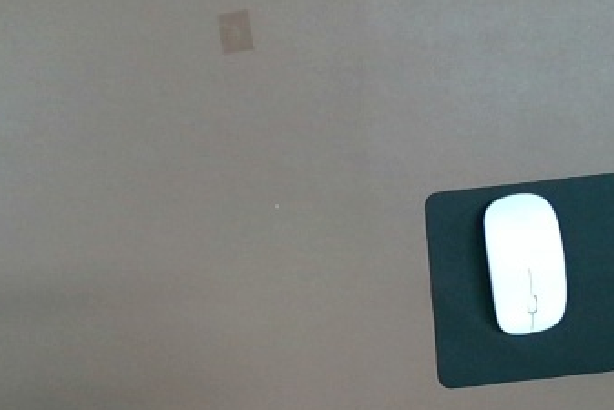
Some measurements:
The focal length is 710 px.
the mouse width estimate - 2.4 inches
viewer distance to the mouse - 21.6 inches
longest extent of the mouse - 4.4 inches
